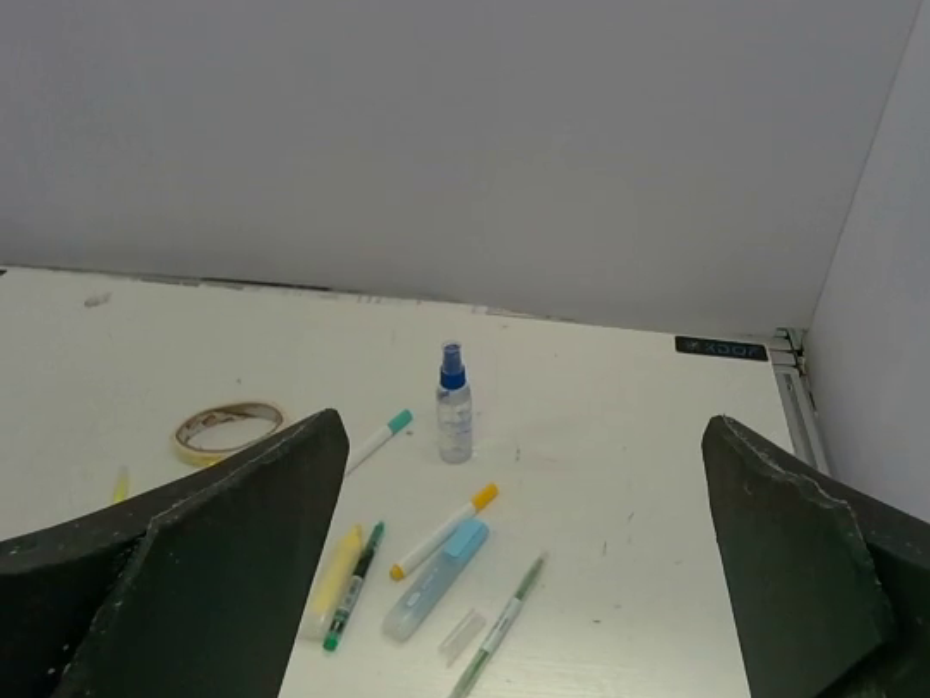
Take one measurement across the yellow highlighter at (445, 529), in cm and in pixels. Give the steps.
True size ~ 12.1 cm
Endpoints: (391, 578), (495, 487)
Size in the image = sqrt((495 - 391)**2 + (578 - 487)**2) = 138 px
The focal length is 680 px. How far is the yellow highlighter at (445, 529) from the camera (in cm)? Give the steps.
Distance from the camera = focal length * true size / size in the image = 680 * 12.1 / 138 = 59.6 cm
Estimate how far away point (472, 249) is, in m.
0.84
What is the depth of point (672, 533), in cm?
59.6
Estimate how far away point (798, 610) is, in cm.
9.4
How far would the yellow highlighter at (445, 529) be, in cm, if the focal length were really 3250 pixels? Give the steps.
Distance from the camera = focal length * true size / size in the image = 3250 * 12.1 / 138 = 285.0 cm
